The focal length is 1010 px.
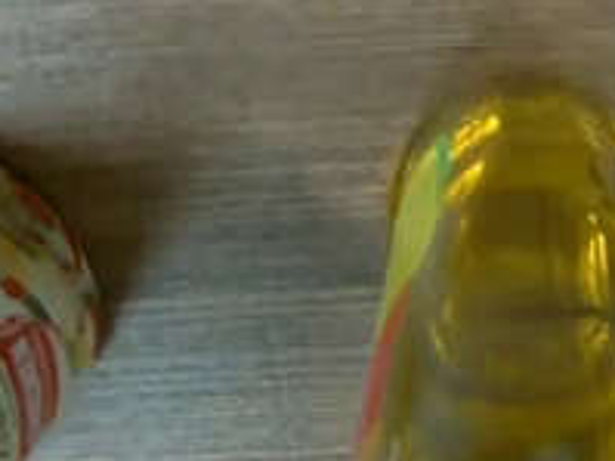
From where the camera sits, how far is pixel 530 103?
0.568 feet

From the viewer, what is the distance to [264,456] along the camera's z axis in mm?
215

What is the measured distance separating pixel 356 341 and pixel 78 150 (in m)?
0.063

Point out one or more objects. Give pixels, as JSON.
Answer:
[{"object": "bottle", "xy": [526, 419]}]

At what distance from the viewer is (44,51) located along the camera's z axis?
0.189 m

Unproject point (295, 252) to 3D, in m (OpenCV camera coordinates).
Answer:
(-0.001, 0.004, 0.196)

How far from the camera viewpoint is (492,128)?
0.167 metres

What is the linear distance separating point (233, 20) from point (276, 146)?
0.024m

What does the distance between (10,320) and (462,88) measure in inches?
3.30

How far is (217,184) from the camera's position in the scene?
19.3 cm

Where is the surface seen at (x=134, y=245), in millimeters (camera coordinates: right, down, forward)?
(-32, 3, 201)

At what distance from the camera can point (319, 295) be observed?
0.198 metres

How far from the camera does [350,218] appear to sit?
191 millimetres

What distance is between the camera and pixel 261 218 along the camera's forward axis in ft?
0.637
